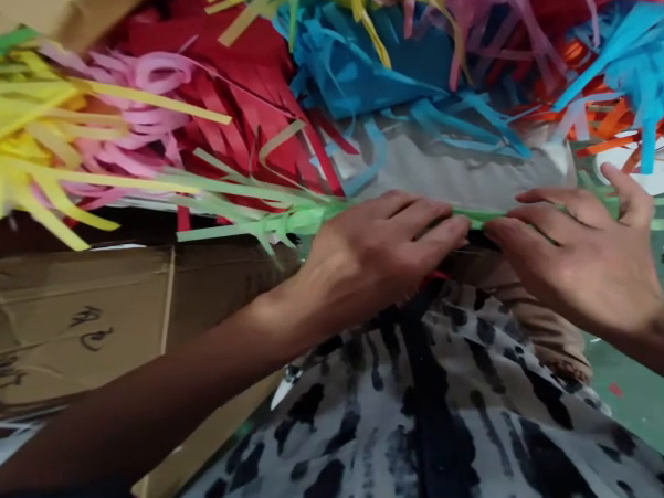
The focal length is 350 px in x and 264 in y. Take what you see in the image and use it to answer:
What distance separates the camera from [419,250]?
8.28 inches

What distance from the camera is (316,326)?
0.246 meters

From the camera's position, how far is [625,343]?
201 millimetres

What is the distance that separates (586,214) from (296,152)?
0.233 m

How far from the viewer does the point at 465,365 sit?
383mm

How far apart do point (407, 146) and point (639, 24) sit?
0.219 metres

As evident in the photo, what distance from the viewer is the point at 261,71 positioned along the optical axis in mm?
269

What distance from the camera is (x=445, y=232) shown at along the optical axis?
0.219 m

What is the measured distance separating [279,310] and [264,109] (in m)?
0.209

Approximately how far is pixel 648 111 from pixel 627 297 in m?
0.195

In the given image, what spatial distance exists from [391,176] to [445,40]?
15.5 centimetres

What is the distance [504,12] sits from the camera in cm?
20.8

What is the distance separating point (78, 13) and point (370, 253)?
303mm

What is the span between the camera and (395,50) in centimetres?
24.3

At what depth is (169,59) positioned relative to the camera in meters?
0.263

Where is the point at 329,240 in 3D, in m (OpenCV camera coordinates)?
(-0.001, -0.008, 0.229)

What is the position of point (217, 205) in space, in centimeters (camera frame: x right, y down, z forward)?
(-9.0, -4.8, 30.8)

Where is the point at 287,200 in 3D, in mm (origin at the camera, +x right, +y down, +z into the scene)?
(-35, -52, 291)
